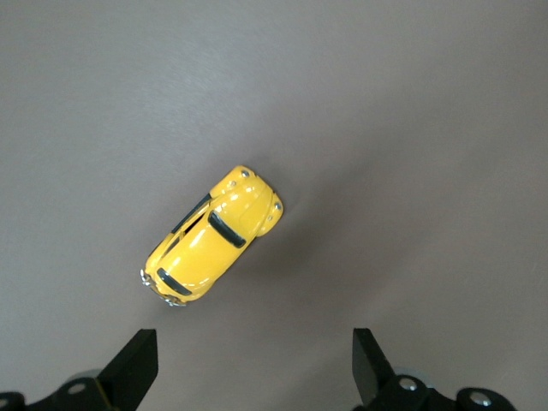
From where the camera is, is pixel (17, 193) the more distant one compared to pixel (367, 356)? Return a boolean.
true
What's the camera's distance to pixel (32, 162) (cm)?
21.6 cm from the camera.
I'd like to know which is nearer the camera: pixel (64, 321) or pixel (155, 17).
That's pixel (155, 17).
Next, the distance between pixel (131, 87) and pixel (101, 220). (Unit: cm)
Around 9.2 cm, point to point.
Camera distance of pixel (101, 220) (cm)?
Around 22.9 cm.
What is the depth value of pixel (131, 87) (cm)?
I'd estimate 21.3 cm.
